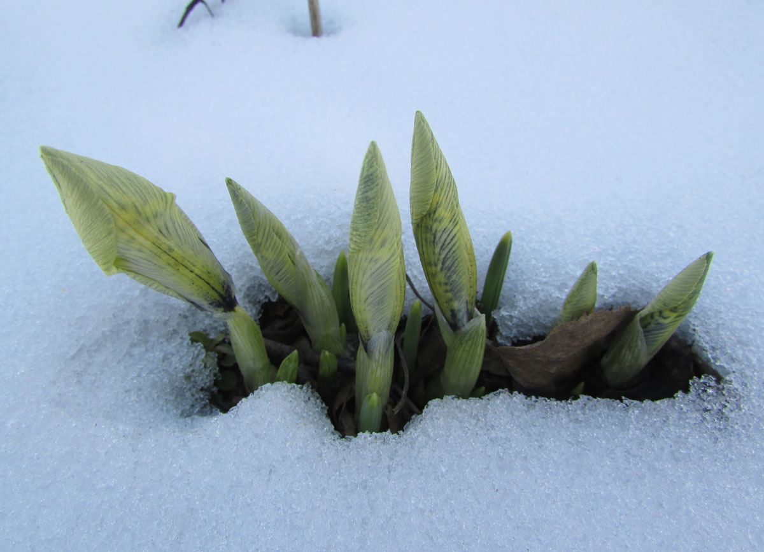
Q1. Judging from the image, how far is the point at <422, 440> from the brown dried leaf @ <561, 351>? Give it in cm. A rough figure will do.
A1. 5 cm

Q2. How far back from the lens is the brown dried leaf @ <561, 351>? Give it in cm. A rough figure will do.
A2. 20 cm

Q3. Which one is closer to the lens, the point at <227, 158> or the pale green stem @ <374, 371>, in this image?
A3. the pale green stem @ <374, 371>

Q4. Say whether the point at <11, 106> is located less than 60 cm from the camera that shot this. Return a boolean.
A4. true

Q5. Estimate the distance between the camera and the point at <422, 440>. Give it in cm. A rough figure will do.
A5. 18 cm

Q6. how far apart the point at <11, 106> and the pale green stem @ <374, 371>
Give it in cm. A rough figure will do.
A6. 19 cm

